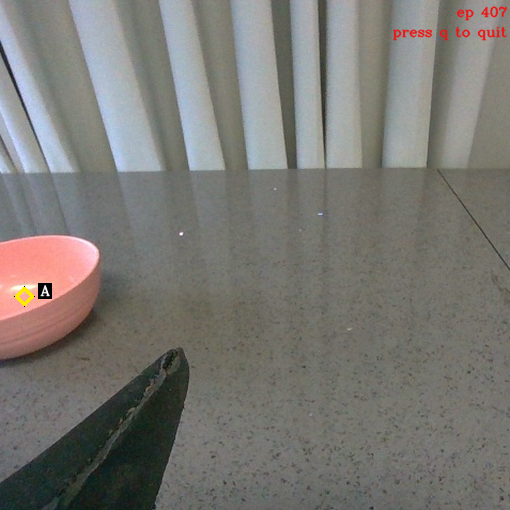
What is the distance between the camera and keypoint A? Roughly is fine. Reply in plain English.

Estimated at 381 mm.

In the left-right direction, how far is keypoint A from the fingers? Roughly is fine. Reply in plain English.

About 270 mm left.

